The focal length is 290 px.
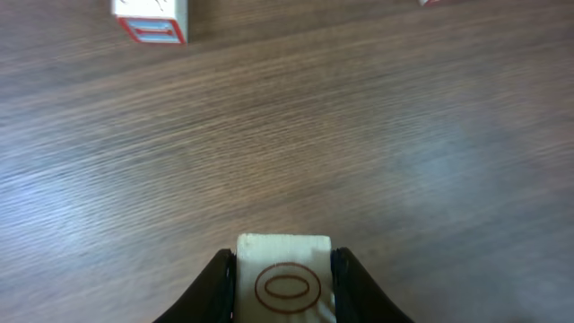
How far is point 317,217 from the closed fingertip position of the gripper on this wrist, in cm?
8.5

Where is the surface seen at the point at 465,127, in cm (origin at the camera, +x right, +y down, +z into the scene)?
(12.0, -2.3, 19.5)

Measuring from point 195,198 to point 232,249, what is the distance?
0.037 m

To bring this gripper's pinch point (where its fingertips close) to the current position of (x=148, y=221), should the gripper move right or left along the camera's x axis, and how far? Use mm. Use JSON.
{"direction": "left", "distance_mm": 78}

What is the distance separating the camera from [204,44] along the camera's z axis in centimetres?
17.3

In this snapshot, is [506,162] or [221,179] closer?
[221,179]

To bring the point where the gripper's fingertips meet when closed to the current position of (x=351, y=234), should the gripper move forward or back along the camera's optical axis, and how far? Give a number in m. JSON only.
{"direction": "forward", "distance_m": 0.085}

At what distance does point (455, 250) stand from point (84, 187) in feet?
0.751

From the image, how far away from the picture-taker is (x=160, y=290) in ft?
0.535

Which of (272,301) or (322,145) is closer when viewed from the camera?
(272,301)

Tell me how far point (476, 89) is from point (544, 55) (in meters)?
0.062

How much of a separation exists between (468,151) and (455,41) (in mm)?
75

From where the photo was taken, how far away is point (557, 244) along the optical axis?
0.660ft

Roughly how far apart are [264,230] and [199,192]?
4.4 centimetres

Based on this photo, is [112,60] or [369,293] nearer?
[369,293]

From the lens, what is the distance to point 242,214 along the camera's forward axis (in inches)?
6.75

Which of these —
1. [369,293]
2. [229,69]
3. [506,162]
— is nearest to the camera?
[369,293]

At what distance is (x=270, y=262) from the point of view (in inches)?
3.45

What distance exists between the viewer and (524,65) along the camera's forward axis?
204 mm

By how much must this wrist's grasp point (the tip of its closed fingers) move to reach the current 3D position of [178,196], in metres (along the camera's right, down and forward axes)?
(-0.061, -0.014, 0.072)

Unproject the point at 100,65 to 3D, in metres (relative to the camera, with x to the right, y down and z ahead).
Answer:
(-0.106, -0.055, 0.164)

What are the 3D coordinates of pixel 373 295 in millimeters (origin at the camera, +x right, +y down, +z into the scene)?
(19, 29, 64)

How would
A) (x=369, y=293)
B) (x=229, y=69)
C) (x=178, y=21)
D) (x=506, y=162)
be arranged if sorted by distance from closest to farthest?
(x=369, y=293), (x=178, y=21), (x=229, y=69), (x=506, y=162)

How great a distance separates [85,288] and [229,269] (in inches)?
5.00

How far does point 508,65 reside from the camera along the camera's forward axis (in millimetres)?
203

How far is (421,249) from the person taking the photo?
0.612 feet

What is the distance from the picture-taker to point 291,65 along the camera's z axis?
0.180 m
